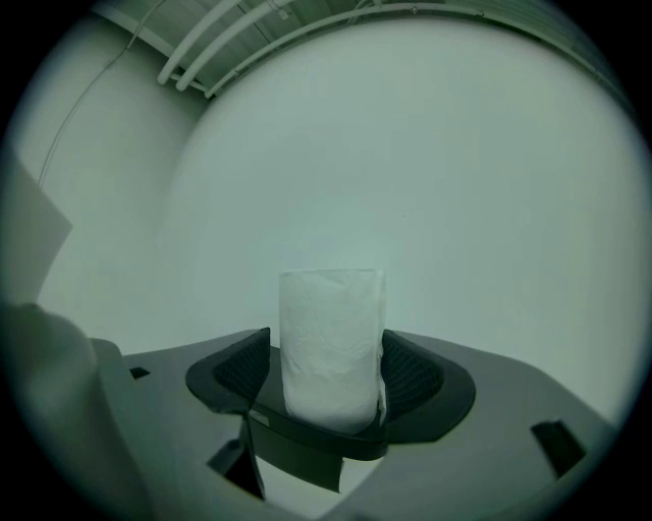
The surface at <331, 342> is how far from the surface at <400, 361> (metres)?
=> 0.039
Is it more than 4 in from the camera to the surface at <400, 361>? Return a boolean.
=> False
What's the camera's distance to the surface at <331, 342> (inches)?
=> 3.2
